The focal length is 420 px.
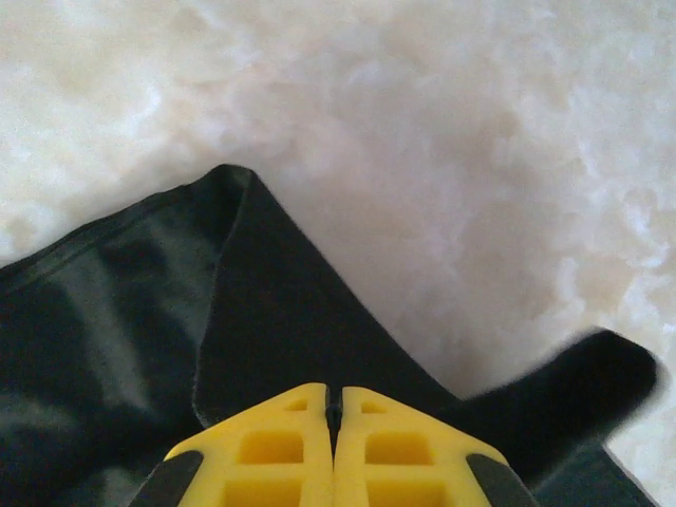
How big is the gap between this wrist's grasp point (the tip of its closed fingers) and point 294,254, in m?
0.11

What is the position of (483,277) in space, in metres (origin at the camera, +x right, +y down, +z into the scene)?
(0.081, 0.011, 0.220)

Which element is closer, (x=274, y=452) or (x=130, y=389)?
(x=274, y=452)

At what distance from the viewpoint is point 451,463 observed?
61 mm

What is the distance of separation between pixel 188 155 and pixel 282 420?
0.14 meters

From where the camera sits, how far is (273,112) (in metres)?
0.19

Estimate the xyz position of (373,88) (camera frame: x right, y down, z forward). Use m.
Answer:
(0.020, -0.080, 0.196)

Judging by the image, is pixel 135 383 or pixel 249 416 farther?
pixel 135 383

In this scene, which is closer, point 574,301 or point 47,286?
point 47,286

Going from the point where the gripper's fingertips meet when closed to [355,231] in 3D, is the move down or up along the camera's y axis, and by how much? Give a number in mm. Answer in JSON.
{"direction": "up", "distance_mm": 46}

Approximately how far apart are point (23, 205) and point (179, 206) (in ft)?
0.21

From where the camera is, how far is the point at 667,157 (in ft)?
0.78

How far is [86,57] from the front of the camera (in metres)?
0.17

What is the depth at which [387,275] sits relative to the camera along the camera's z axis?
0.21m

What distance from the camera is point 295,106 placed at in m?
0.19

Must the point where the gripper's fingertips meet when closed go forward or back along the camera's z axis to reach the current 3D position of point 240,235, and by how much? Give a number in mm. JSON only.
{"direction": "forward", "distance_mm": 90}

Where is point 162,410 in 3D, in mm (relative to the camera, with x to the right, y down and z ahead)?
(-74, 68, 182)

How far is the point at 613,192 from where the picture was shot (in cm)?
23.2

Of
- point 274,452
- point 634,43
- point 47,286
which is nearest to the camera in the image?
point 274,452

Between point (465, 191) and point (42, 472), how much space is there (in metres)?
0.23

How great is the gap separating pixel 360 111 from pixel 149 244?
11.3 cm

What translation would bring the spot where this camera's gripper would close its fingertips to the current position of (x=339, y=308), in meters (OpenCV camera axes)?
(0.003, -0.010, 0.103)

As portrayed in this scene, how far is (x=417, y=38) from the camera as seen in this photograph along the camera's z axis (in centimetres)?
19.8

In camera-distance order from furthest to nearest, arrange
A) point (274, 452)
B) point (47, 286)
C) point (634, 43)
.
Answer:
point (634, 43) > point (47, 286) > point (274, 452)

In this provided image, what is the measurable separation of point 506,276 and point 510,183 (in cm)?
4.9

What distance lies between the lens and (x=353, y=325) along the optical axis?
0.20 m

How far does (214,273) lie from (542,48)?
7.83 inches
